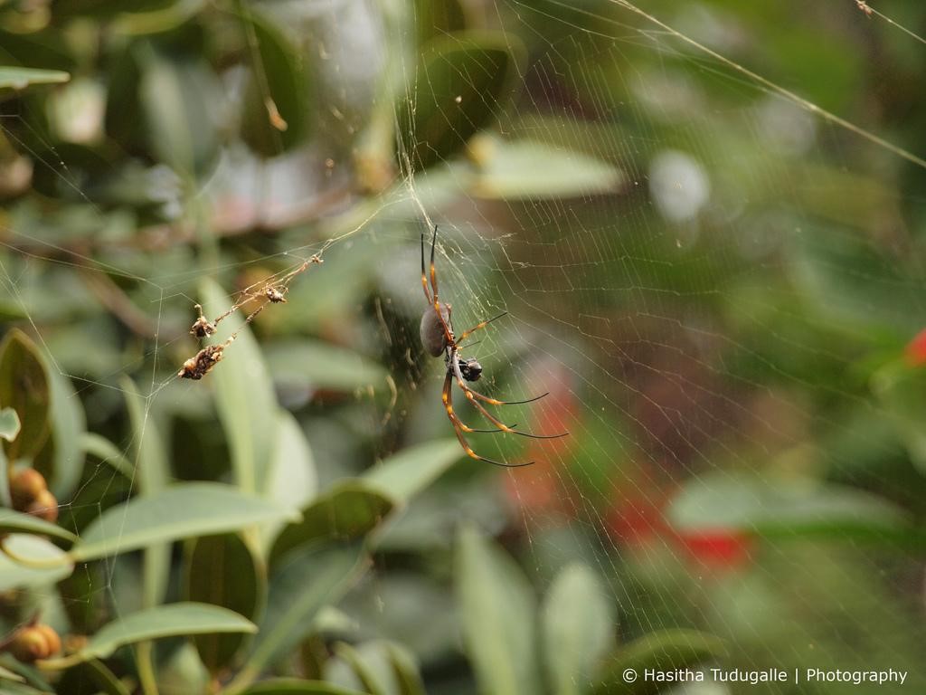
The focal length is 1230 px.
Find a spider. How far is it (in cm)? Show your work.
Pixel: (463, 367)
Endpoints: (422, 233), (509, 467)
Size in the image = sqrt((509 - 422)^2 + (467 - 233)^2) = 250 px
True size ≈ 9.3 cm
Depth = focal length * true size / size in the image = 1230 * 9.3 / 250 = 45.8 cm
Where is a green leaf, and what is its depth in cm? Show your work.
Pixel: (781, 508)
Endpoints: (672, 500), (903, 515)
Size in the image = sqrt((903 - 672)^2 + (515 - 500)^2) = 231 px
True size ≈ 9.8 cm
Depth = focal length * true size / size in the image = 1230 * 9.8 / 231 = 52.2 cm
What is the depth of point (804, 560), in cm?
65.9
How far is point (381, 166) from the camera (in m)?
0.515
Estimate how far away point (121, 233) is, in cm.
49.2
